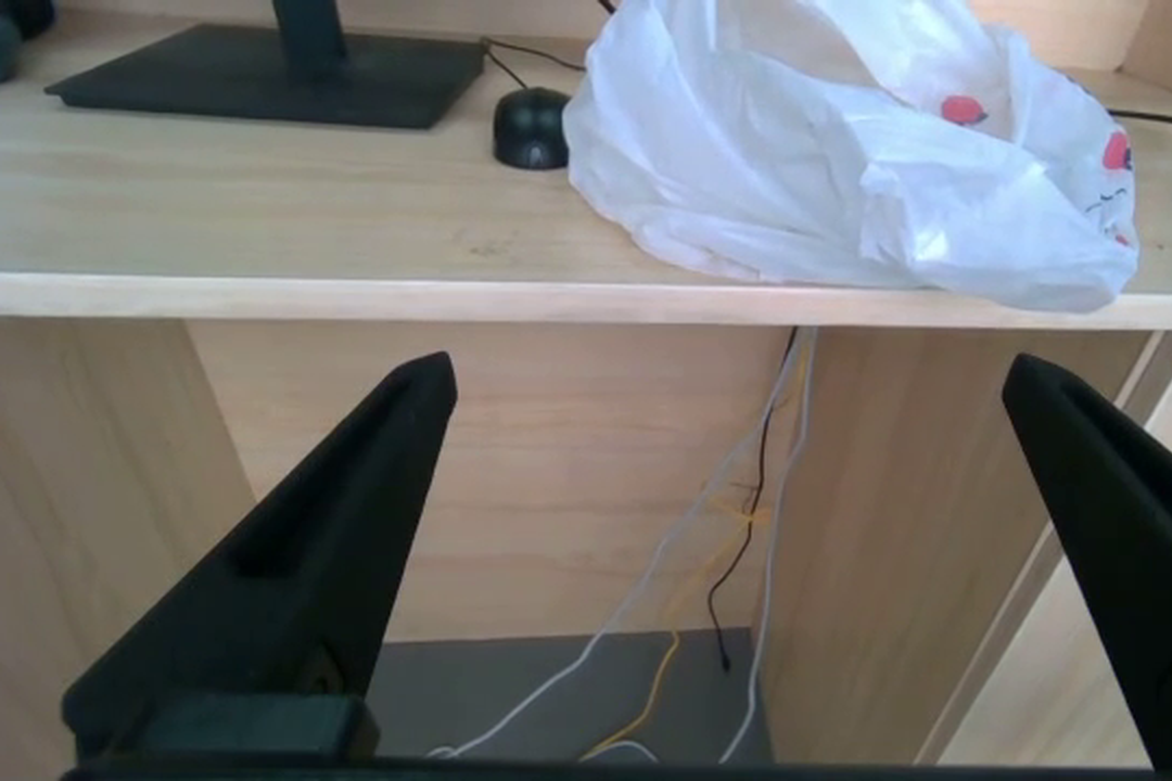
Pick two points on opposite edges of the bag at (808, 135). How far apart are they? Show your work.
Physical size ≈ 28.7 cm
Opposite edges: (565, 110), (1133, 169)
Size in the image = √((1133 - 565)² + (169 - 110)²) = 571 px
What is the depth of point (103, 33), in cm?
51.0
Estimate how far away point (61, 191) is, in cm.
32.9
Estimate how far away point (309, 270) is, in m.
0.29
